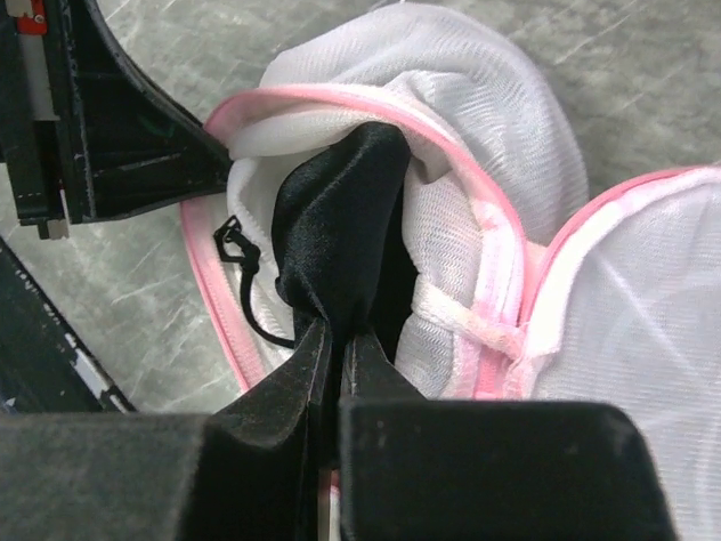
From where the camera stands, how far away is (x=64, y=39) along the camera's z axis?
16.4 cm

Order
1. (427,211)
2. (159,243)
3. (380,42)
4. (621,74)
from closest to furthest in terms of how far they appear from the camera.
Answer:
1. (427,211)
2. (380,42)
3. (621,74)
4. (159,243)

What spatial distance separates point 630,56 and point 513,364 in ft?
0.486

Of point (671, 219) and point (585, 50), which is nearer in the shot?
point (671, 219)

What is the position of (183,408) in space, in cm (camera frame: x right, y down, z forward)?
(-9.5, 7.3, 26.4)

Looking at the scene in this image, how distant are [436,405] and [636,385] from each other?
0.521 ft

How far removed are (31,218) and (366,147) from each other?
0.131m

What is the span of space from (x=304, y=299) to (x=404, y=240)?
0.150ft

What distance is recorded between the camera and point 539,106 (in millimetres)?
166

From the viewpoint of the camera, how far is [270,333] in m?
0.242

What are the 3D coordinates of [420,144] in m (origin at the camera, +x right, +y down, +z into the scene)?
(0.020, -0.041, 0.162)

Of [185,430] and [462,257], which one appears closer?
[185,430]

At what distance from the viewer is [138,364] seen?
27.9cm

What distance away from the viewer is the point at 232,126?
0.228 metres

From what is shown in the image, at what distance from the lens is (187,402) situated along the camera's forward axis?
10.37 inches

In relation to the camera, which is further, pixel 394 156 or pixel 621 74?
pixel 621 74

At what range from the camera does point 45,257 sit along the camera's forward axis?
318 millimetres

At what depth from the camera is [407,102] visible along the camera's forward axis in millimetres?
164

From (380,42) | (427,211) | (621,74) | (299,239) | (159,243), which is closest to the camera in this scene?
(299,239)

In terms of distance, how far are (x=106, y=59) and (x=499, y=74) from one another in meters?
0.143

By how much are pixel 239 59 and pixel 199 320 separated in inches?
5.90

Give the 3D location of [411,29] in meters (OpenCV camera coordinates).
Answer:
(0.019, -0.090, 0.184)

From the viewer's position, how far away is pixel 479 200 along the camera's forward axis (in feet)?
0.522
